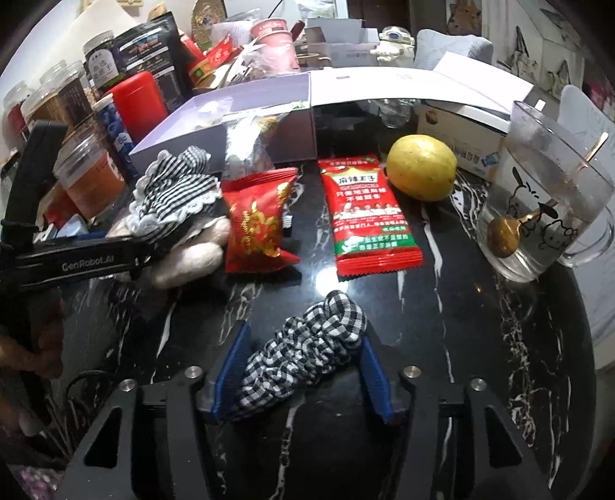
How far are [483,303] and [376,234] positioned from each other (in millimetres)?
90

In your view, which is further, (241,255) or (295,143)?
(295,143)

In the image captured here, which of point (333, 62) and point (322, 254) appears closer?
point (322, 254)

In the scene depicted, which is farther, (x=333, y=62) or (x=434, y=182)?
(x=333, y=62)

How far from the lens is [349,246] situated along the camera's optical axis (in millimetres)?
150

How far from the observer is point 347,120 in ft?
0.942

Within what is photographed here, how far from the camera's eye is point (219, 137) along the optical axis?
0.668 feet

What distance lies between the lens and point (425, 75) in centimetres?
22.5

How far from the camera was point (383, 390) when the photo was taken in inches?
2.70

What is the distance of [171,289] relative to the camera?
15.8cm

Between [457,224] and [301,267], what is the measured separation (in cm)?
13.2

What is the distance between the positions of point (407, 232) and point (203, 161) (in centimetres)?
15.8

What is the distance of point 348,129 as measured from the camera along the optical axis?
26.7 cm

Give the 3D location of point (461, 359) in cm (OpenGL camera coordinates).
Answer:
(9.2, -5.6, -10.6)

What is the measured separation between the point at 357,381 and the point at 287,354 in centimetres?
4.0

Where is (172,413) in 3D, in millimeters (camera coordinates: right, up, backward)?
(-39, -45, -52)

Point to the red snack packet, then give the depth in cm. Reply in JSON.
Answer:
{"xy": [367, 214], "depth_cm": 16.2}

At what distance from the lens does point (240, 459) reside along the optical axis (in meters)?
0.091
